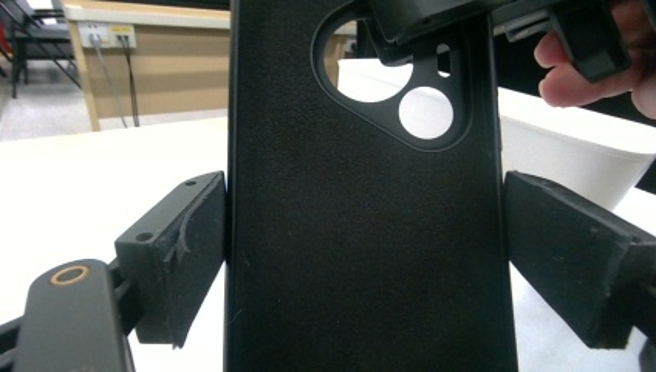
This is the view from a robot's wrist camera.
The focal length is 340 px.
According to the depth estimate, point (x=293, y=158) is 9.3 centimeters from the camera.
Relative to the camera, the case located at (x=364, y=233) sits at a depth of 9.0 centimeters.
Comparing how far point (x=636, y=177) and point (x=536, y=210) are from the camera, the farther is point (x=636, y=177).
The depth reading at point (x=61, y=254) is 20.5 centimeters.
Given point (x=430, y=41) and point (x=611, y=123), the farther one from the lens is point (x=611, y=123).
